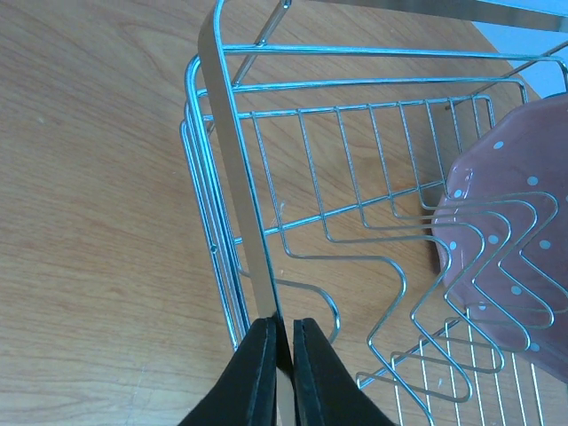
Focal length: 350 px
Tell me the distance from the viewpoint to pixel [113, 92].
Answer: 6.9 inches
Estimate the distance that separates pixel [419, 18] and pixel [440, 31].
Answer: 1.2 inches
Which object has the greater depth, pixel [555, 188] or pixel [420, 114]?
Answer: Pixel [420, 114]
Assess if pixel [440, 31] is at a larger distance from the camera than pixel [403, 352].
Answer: Yes
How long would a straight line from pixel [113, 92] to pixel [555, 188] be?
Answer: 10.0 inches
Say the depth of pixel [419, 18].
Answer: 11.8 inches
